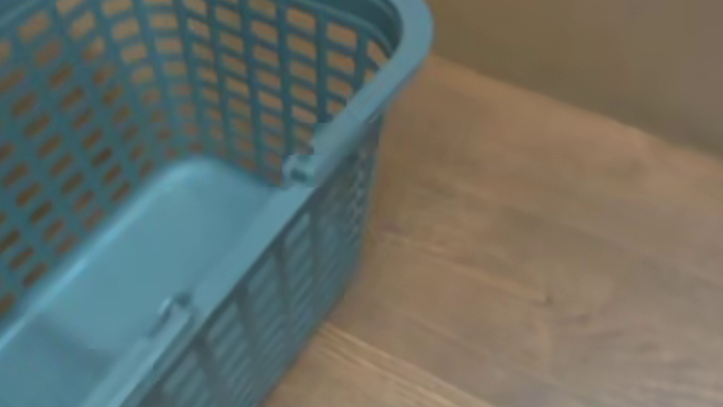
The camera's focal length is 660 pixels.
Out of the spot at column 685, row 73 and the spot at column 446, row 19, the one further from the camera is the spot at column 446, row 19.
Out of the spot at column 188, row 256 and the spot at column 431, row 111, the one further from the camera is the spot at column 431, row 111.
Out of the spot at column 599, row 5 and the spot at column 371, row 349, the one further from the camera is the spot at column 599, row 5.
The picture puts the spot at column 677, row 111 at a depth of 71.9cm.
